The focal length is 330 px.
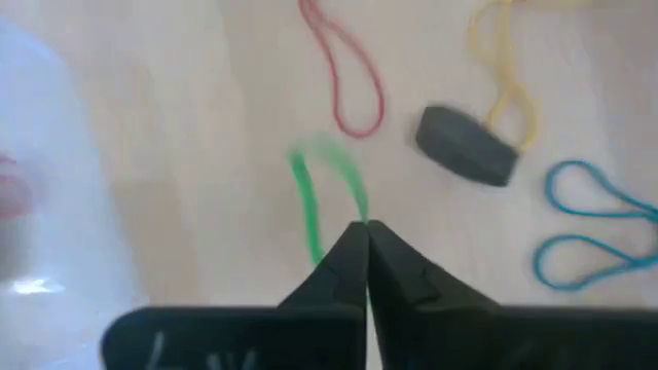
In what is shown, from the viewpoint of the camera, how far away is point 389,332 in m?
0.07

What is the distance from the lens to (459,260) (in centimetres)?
18.5

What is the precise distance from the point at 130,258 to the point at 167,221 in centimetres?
2.9

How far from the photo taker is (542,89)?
181 millimetres

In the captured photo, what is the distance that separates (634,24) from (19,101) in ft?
1.11

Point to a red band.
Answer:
[344, 82]

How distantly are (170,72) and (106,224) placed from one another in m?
0.09

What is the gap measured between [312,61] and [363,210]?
0.282 ft

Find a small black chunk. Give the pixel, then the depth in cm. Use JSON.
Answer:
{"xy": [465, 145], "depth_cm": 16.7}

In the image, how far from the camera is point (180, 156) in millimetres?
184

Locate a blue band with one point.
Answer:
[567,262]

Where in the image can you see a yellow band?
[504, 62]

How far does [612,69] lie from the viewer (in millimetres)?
180

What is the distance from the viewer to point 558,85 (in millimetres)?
181

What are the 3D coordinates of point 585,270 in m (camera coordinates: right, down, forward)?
(0.144, 0.048, 0.185)

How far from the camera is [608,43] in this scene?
17.9 centimetres

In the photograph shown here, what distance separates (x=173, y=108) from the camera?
0.18m

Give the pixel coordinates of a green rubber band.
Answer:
(305,200)

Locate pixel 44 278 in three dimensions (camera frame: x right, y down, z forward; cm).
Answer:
(-15.9, 5.3, 18.6)
